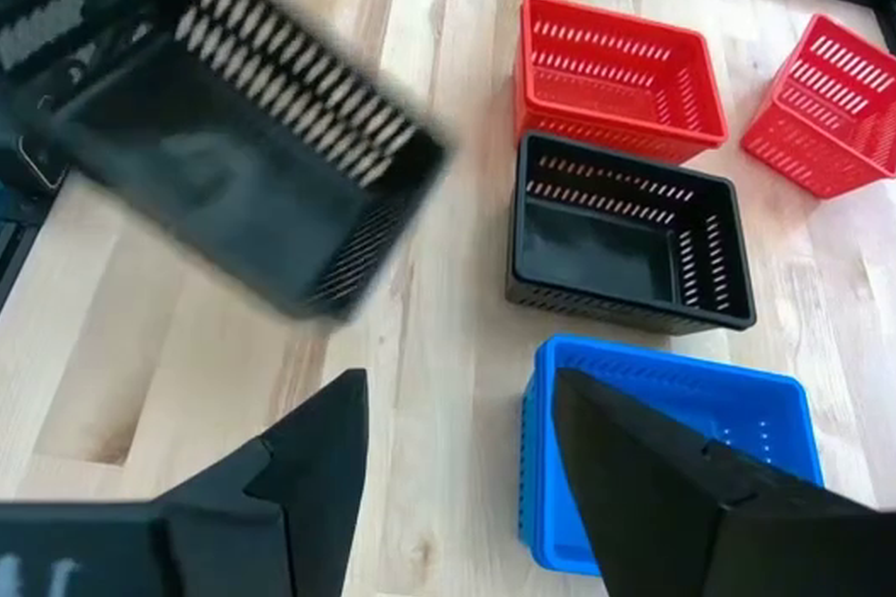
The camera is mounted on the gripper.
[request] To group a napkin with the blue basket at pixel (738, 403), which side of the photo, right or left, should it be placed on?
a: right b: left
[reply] a
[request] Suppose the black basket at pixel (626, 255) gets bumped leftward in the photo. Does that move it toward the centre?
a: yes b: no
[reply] a
